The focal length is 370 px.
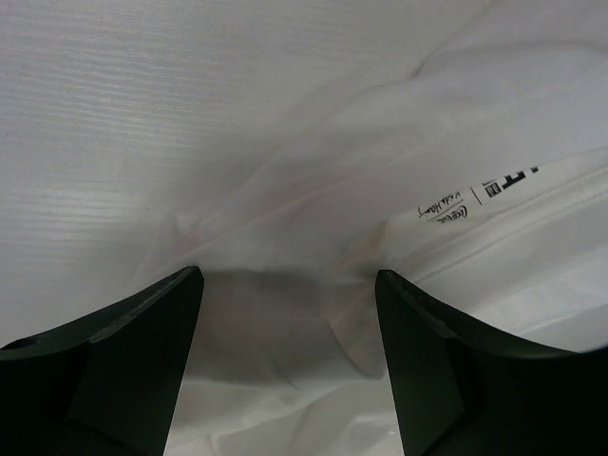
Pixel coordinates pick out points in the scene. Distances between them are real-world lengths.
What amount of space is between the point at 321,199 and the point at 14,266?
5.32 inches

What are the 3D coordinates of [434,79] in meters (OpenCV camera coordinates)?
(0.057, -0.065, 0.156)

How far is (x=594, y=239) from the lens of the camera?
169 mm

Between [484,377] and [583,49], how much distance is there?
0.16 metres

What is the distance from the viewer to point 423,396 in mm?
94

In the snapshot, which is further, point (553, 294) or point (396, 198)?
point (553, 294)

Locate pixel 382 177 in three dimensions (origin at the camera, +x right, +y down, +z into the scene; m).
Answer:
(0.034, -0.024, 0.156)

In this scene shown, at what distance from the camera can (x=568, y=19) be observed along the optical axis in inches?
5.82

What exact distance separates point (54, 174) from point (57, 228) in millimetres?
24

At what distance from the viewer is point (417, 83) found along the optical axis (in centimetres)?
15.6

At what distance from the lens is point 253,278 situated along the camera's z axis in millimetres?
166

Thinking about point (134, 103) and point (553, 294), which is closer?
point (134, 103)

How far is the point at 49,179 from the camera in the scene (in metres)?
0.15

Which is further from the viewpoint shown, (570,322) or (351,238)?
(570,322)

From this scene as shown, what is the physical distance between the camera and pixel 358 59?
154 millimetres

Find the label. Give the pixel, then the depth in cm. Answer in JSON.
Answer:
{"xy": [475, 195], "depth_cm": 15.9}

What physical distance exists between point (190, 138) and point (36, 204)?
6.8 centimetres

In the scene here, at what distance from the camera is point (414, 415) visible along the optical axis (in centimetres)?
10.1
